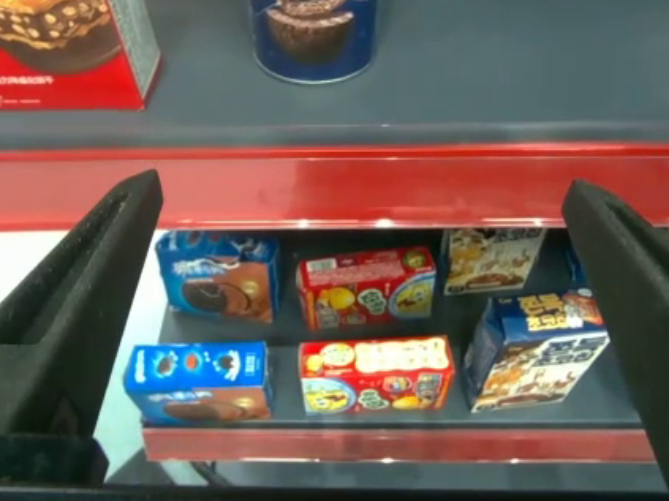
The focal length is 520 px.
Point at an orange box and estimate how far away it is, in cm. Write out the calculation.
Location: (375, 375)
Opposite edges: (301, 378), (455, 371)
Span in the image = sqrt((455 - 301)^2 + (378 - 371)^2) = 154 px
Real span: about 15.6 cm
Depth = focal length * real span / span in the image = 520 * 15.6 / 154 = 52.7 cm
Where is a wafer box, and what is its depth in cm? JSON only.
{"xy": [16, 3], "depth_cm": 22.7}
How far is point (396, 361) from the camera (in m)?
0.535
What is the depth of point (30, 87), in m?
0.255
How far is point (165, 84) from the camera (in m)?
0.277
